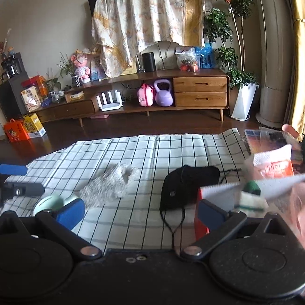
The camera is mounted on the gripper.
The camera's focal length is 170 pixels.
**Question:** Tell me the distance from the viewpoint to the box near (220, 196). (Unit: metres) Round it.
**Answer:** 0.29 m

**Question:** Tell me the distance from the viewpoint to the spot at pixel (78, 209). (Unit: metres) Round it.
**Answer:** 0.11 m

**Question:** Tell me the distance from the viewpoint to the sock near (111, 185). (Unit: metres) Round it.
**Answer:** 0.43 m

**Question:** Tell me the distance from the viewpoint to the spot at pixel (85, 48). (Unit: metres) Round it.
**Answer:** 1.63 m

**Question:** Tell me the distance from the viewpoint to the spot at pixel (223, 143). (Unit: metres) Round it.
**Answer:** 0.54 m

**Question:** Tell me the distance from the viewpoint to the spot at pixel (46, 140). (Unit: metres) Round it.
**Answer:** 1.83 m

